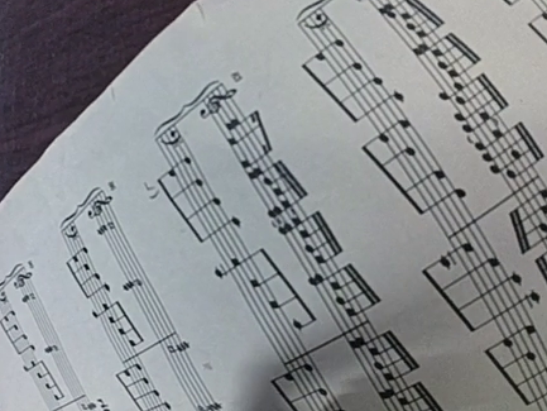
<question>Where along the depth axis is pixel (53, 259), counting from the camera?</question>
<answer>12.5 centimeters</answer>
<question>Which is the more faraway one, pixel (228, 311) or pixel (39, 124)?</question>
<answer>Pixel (39, 124)</answer>
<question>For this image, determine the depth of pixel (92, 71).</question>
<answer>11.9 centimeters</answer>
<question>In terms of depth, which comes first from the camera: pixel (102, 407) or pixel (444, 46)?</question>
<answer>Pixel (444, 46)</answer>
